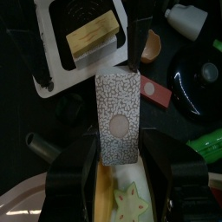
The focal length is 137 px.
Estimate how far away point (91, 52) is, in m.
0.20
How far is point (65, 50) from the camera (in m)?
0.23
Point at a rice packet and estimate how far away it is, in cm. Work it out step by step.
Location: (117, 115)
Edge pixels: (98, 116), (139, 116)
Size in pixels = 139 - 98 = 41 px
Real size ~ 3.6 cm
Distance = focal length * real size / size in pixels = 137 * 3.6 / 41 = 12.0 cm
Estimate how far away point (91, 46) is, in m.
0.20
